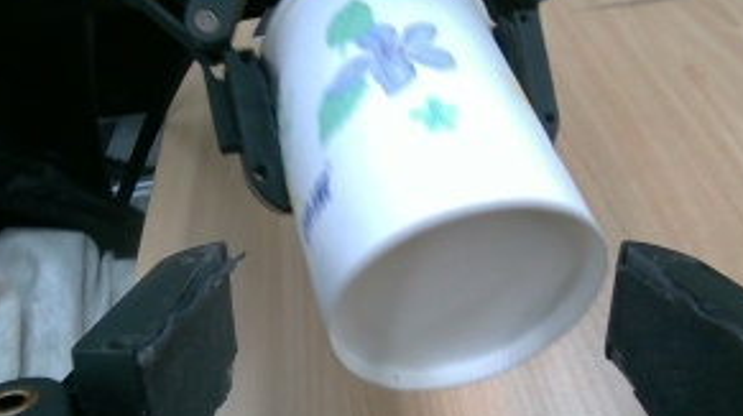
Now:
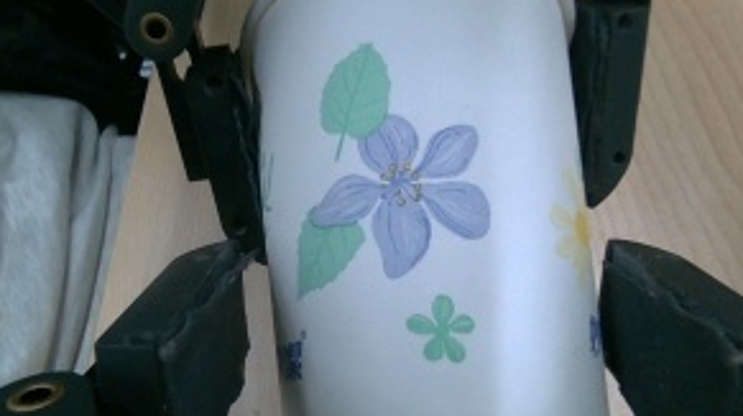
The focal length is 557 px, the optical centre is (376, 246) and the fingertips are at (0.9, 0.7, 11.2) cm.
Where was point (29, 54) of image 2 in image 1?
[47, 197]
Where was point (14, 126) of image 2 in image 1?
[35, 256]
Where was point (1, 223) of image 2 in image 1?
[29, 336]
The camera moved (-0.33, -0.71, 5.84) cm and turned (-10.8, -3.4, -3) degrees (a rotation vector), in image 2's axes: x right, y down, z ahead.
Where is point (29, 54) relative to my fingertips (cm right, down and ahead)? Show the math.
Match in image 1: (47, 197)
Lens distortion: small
With the camera's turn undone = (47, 197) rotated by (10.8, 3.4, 3) degrees = (85, 75)
Parallax in x = 85 - 29 = 56 px
Pixels from centre = 85 - 376 = -291 px
Depth = (focal length · move right - pixels from centre · move ahead) / parallax = (557 · (-0.33) - (-291) · 5.84) / 56 = (-183.81 - (-1699.44)) / 56 = 1515.63 / 56 = 27.1 cm
Right of the camera ≈ -17.1 cm
Down from the camera ≈ -9.5 cm
From the fingertips = (right, down, depth) - fingertips = (-17.1, -9.5, 27.1) - (0.9, 0.7, 11.2) = (-18.0, -10.2, 15.9) cm
Is that point where the fingertips would close? no
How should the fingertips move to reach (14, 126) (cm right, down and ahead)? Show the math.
Match in image 1: (35, 256)
Lens distortion: small
With the camera's turn undone = (35, 256) rotated by (10.8, 3.4, 3) degrees = (76, 135)
Parallax in x = 76 - 14 = 62 px
Pixels from centre = 76 - 376 = -300 px
Depth = (focal length · move right - pixels from centre · move ahead) / parallax = (557 · (-0.33) - (-300) · 5.84) / 62 = (-183.81 - (-1752)) / 62 = 1568.19 / 62 = 25.3 cm
Right of the camera ≈ -16.7 cm
Down from the camera ≈ -5.5 cm
From the fingertips = (right, down, depth) - fingertips = (-16.7, -5.5, 25.3) - (0.9, 0.7, 11.2) = (-17.6, -6.2, 14.1) cm
Is that point where the fingertips would close? no
